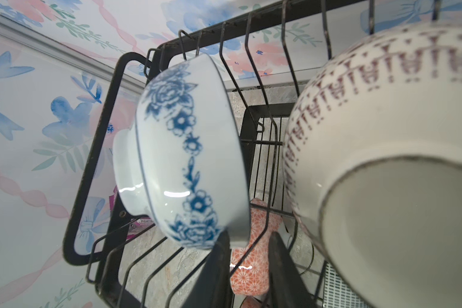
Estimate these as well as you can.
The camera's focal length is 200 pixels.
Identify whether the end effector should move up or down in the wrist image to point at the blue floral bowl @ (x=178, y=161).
up
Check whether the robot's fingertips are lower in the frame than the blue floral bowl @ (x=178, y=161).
yes
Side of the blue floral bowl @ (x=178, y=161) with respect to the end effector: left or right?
left
